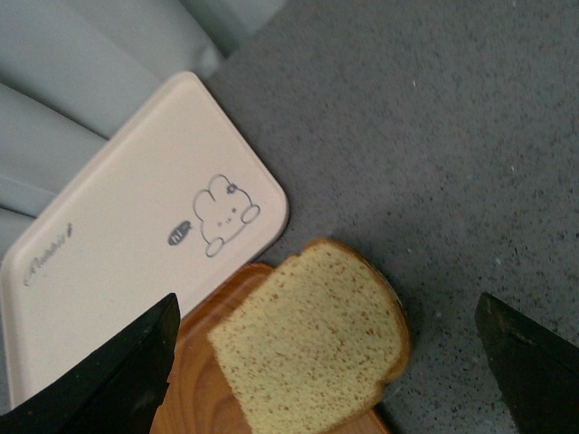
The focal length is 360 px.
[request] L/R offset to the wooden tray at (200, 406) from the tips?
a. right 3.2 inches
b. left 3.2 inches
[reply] b
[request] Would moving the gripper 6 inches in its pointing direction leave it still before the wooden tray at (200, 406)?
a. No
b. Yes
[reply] a
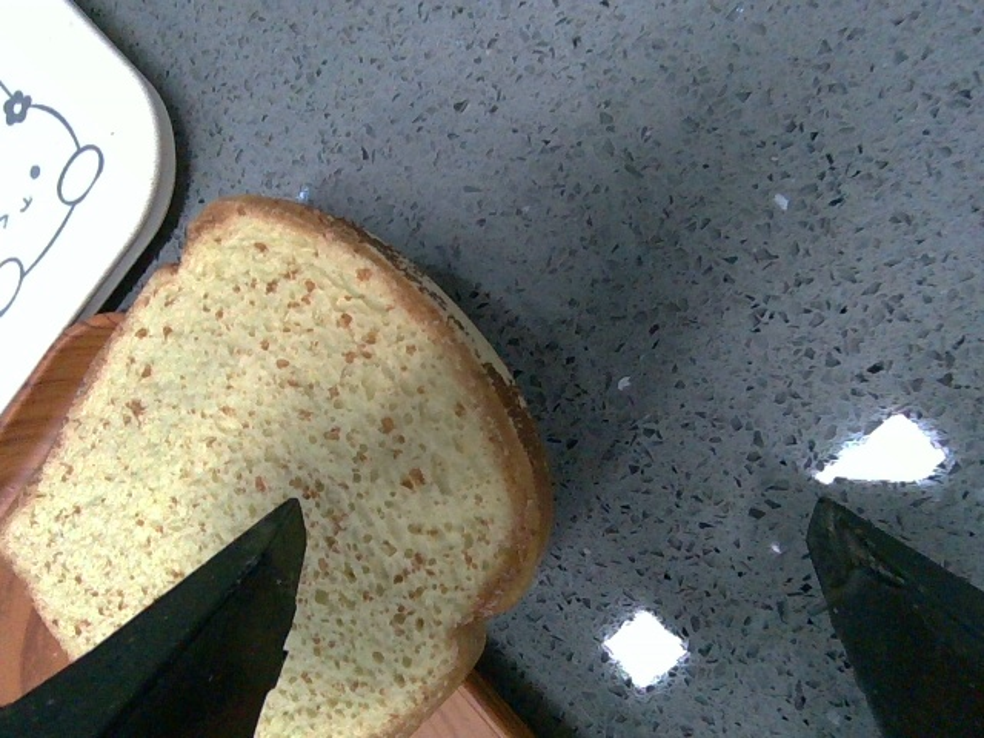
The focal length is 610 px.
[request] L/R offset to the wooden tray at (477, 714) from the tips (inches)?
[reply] left 0.4 inches
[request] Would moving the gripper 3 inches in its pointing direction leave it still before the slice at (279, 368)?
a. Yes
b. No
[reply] b
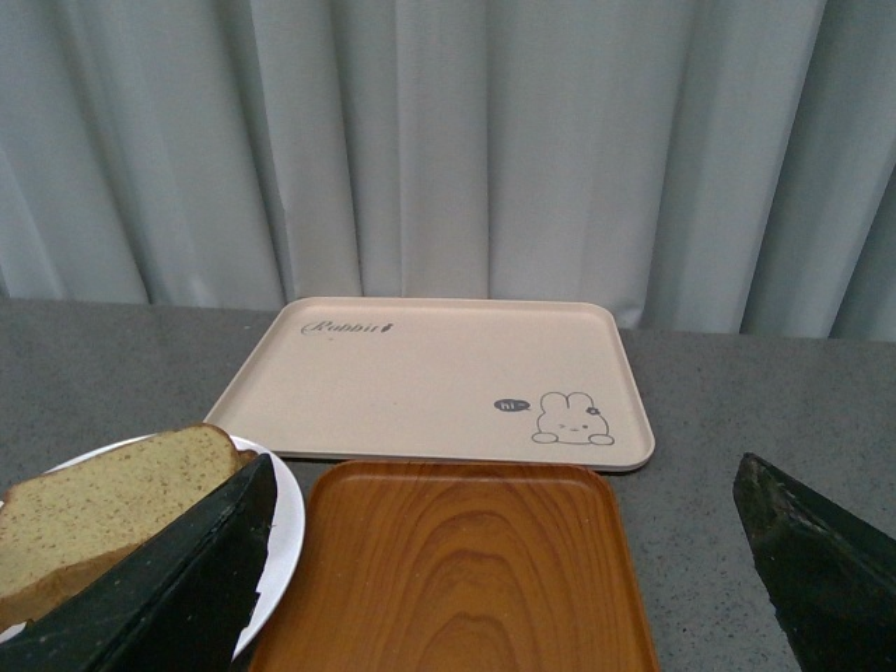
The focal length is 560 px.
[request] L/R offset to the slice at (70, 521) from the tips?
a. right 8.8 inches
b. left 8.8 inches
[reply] b
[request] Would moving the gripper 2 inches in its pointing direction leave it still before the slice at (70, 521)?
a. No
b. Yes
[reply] b
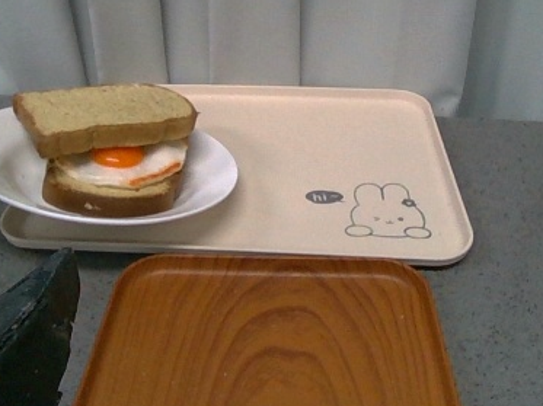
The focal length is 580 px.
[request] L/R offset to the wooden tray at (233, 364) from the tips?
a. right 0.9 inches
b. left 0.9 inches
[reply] b
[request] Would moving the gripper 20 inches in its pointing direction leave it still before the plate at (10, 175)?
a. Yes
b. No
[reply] b
